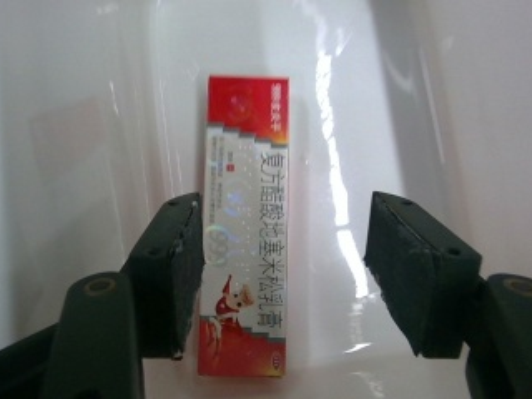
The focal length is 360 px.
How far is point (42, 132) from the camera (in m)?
0.20
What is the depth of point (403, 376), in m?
0.19
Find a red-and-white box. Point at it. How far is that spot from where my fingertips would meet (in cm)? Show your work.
Where the fingertips would meet: at (284, 220), depth ≈ 11.2 cm
Red-and-white box: at (241, 295), depth ≈ 16.5 cm
Ahead = object depth − fingertip depth = 16.5 − 11.2 = 5.3 cm
Right of the fingertips ≈ -1.5 cm
Down from the fingertips ≈ 3.7 cm
Distance = √(ahead² + right² + down²) = √(5.3² + (-1.5)² + 3.7²) = 6.6 cm
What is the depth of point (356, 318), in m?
0.19
